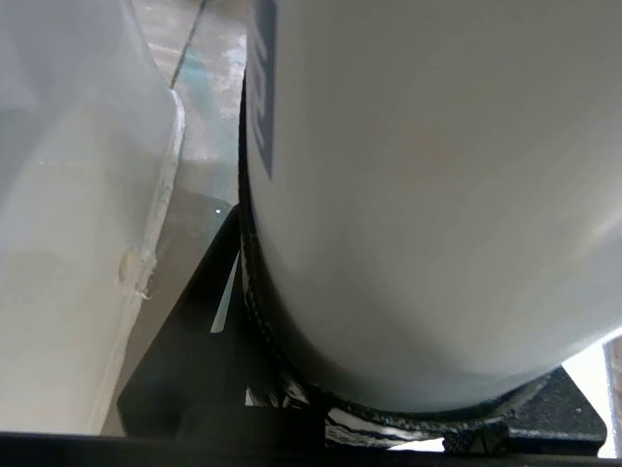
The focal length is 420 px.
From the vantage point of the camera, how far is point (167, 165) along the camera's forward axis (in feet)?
0.842

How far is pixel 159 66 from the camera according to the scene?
0.899 ft

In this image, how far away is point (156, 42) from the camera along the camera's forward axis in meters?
0.279

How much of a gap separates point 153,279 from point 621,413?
0.308m

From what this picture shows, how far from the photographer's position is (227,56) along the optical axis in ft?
0.955

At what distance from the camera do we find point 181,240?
0.803 ft

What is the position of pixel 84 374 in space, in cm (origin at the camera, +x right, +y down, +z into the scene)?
(-11.1, 6.9, 19.9)

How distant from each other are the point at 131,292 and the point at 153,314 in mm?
17

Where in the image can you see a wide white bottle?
(466, 194)

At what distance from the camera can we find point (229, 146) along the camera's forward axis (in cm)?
26.9

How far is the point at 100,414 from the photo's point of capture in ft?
0.661

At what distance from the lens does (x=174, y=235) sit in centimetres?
24.6

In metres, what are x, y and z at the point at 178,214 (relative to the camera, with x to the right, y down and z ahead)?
(-0.081, -0.012, 0.250)
